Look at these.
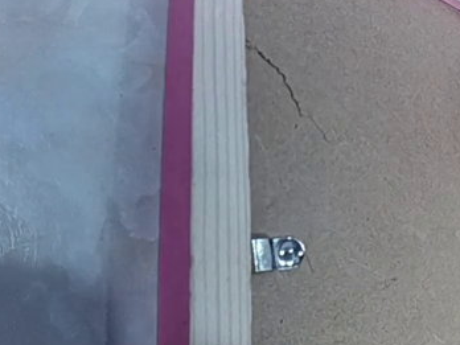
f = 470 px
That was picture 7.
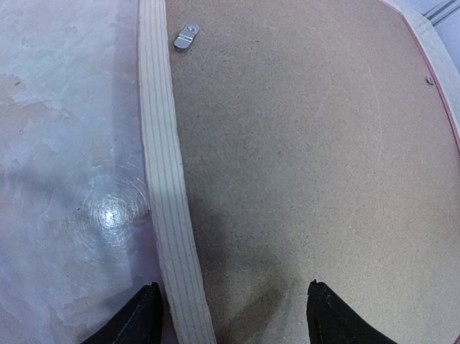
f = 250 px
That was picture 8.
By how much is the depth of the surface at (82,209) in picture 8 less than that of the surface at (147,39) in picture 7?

1.2 in.

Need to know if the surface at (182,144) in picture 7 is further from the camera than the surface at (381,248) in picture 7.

No.

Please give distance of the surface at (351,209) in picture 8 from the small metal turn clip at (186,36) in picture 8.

~5.2 in.

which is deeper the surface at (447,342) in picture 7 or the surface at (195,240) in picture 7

The surface at (447,342) in picture 7.

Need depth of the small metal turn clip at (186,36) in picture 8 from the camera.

~4.9 in.

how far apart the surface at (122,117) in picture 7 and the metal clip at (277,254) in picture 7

~2.1 in.

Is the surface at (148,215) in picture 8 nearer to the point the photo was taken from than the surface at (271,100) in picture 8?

Yes.

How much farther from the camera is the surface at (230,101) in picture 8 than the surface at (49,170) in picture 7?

0.8 in.

